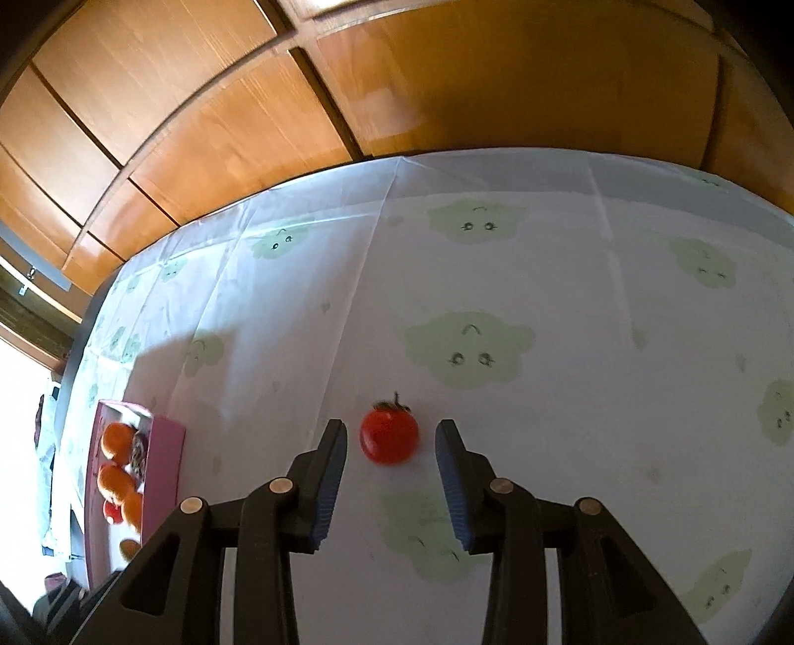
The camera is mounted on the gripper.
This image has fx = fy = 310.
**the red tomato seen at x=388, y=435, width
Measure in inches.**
About 1 inch

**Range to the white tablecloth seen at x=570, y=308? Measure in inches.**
About 6 inches

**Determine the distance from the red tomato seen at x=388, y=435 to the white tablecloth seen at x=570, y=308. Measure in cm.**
About 12 centimetres

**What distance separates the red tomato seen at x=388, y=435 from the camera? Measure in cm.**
About 13 centimetres

